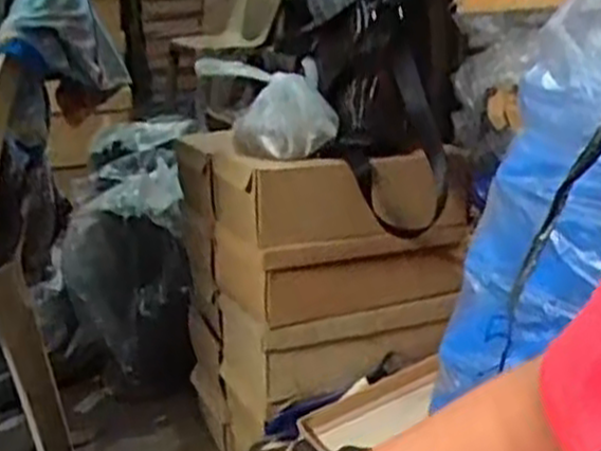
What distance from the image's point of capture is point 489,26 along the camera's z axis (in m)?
1.131

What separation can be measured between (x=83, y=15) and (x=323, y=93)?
321 mm

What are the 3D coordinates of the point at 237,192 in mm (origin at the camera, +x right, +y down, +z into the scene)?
(-79, -42, 1056)

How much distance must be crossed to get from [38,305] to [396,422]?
2.364 ft

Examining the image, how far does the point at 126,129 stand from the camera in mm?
1724

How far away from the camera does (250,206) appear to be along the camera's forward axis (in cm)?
103.6

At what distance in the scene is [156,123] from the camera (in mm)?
1724

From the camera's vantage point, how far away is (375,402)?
1109mm

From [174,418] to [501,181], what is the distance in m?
0.842

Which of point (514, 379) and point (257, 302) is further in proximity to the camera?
point (257, 302)

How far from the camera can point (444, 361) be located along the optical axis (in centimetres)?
85.7

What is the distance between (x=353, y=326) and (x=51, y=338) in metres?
0.632

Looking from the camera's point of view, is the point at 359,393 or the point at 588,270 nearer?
the point at 588,270

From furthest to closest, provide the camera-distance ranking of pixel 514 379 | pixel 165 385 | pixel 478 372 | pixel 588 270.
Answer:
pixel 165 385, pixel 478 372, pixel 588 270, pixel 514 379

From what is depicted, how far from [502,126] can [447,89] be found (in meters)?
0.130

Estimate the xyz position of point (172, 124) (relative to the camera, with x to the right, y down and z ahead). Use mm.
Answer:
(-270, -214, 1774)

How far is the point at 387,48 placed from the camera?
1.121 m

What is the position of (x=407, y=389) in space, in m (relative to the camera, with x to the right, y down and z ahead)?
(0.144, 0.219, 1.123)

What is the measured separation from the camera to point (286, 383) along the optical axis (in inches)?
43.03

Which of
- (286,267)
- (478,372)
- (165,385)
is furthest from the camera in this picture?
(165,385)

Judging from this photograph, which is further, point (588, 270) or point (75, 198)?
point (75, 198)

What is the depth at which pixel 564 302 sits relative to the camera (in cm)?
72.0

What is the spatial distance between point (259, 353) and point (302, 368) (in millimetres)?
63
